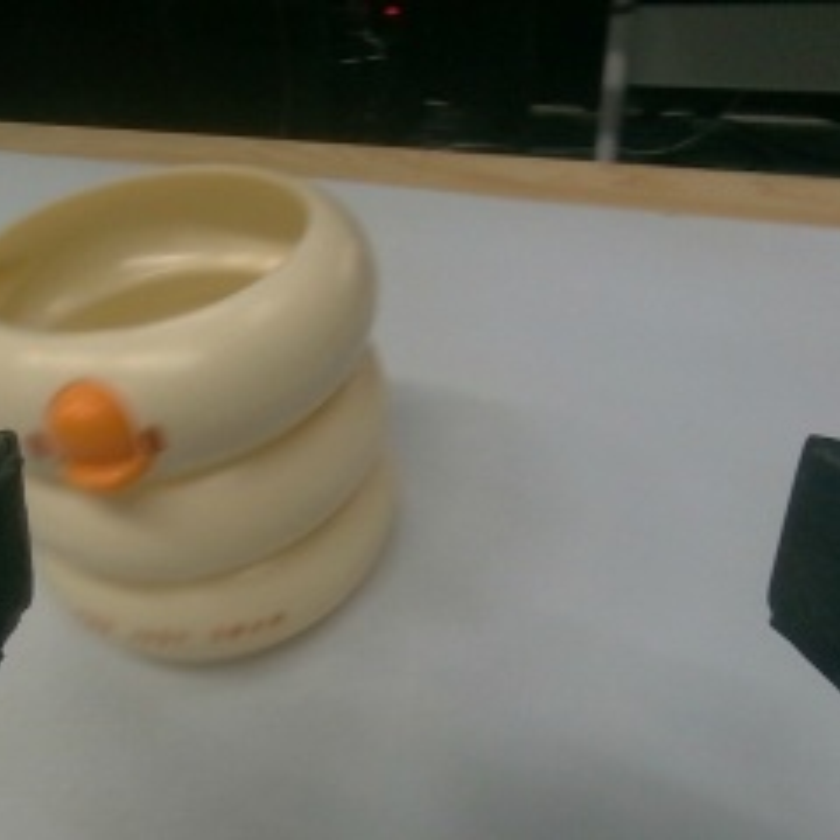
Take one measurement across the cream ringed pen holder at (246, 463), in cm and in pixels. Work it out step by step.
True span ≈ 12.7 cm
Edge pixels: (142, 176), (187, 660)
Apparent span = √((187 − 142)² + (660 − 176)²) = 486 px
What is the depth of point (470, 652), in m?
0.194
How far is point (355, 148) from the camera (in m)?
0.509
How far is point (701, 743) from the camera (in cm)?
17.0
